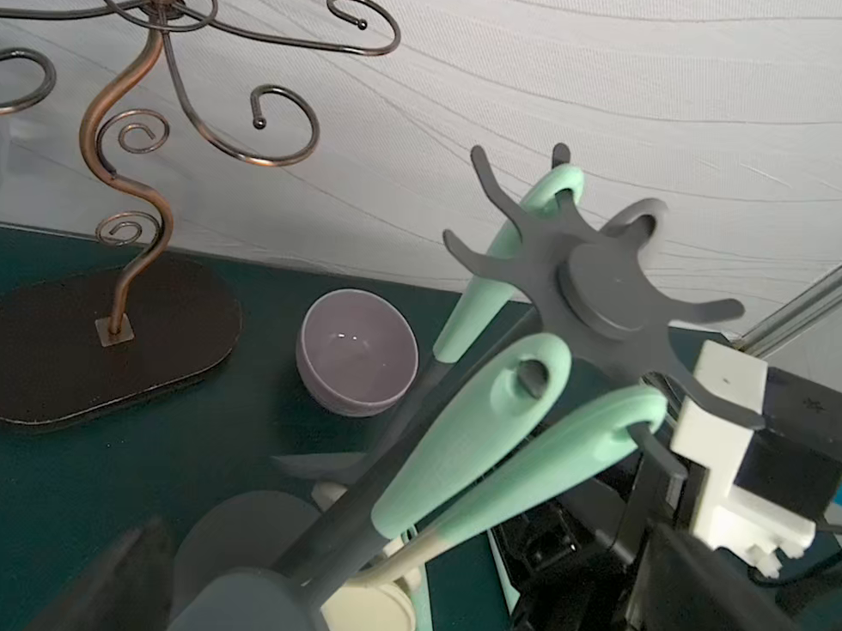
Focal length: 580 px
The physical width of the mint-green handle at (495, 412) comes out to 2 centimeters.
